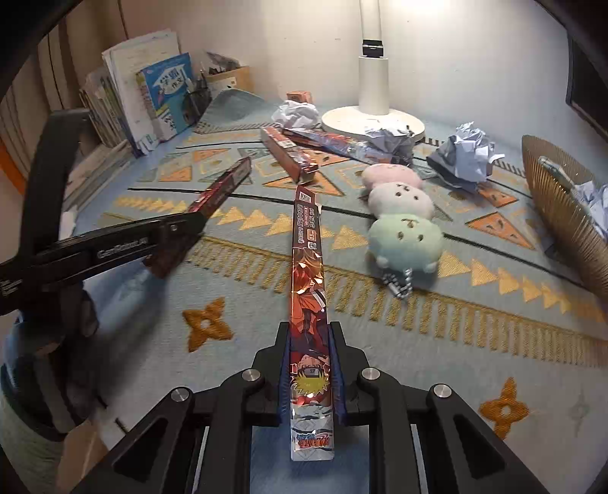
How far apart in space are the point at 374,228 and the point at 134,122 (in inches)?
22.12

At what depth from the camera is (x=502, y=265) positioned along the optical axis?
0.140 m

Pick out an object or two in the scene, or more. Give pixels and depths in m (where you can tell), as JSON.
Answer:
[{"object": "three-ball plush toy", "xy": [399, 205], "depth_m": 0.146}, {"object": "gold ribbed bowl", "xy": [559, 212]}, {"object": "long shiny orange Naruto box", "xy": [307, 258], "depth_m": 0.139}]

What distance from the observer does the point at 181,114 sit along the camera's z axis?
43.1cm

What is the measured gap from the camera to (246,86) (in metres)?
0.365

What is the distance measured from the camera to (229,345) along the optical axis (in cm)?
13.2

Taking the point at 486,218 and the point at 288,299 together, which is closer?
the point at 288,299

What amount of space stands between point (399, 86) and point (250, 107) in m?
0.301

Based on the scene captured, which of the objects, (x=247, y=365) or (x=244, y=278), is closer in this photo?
(x=247, y=365)

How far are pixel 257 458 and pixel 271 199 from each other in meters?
0.205

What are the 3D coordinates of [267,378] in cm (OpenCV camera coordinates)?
(-1.4, 4.0, 7.8)

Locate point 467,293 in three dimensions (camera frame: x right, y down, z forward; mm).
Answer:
(110, 17, 132)

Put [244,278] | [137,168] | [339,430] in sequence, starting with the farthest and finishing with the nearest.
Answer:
[137,168] → [244,278] → [339,430]

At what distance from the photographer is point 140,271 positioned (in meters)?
0.179

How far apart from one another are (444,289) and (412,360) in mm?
55

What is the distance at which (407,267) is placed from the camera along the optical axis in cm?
13.2

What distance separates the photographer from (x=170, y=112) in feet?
1.307

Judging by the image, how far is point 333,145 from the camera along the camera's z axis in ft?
0.820
